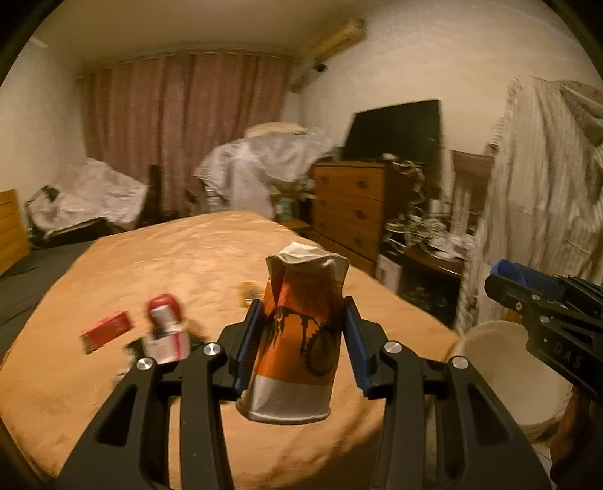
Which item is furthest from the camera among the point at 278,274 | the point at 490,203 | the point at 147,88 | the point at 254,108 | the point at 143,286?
the point at 254,108

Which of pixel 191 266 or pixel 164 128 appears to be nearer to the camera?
pixel 191 266

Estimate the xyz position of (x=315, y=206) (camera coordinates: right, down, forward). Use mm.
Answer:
(93, -351, 1924)

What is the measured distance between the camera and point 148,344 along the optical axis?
0.932ft

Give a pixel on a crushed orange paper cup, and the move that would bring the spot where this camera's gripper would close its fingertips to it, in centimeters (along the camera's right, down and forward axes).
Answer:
(297, 339), offset (-0.2, 0.4, -3.7)

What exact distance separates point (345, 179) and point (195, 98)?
195.3 centimetres

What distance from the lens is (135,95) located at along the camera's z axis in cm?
157.6

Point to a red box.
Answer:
(107, 330)

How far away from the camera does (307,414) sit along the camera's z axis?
83mm

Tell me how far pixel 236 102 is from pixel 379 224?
2.178m

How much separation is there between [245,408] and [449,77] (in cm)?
172.6

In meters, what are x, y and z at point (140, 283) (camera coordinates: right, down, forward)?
(-0.496, 0.107, 0.564)

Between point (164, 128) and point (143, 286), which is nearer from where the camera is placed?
point (143, 286)

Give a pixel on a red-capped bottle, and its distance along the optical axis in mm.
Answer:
[164, 328], 337 mm

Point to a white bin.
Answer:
[504, 369]

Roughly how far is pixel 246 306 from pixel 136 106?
2646 mm

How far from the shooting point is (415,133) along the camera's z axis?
121.5 centimetres

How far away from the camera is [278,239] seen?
89.6cm

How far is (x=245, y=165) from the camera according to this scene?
190.6cm

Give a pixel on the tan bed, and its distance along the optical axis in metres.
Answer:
(150, 264), 0.699 metres

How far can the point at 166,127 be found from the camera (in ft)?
6.221

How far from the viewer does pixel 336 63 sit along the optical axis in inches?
71.41
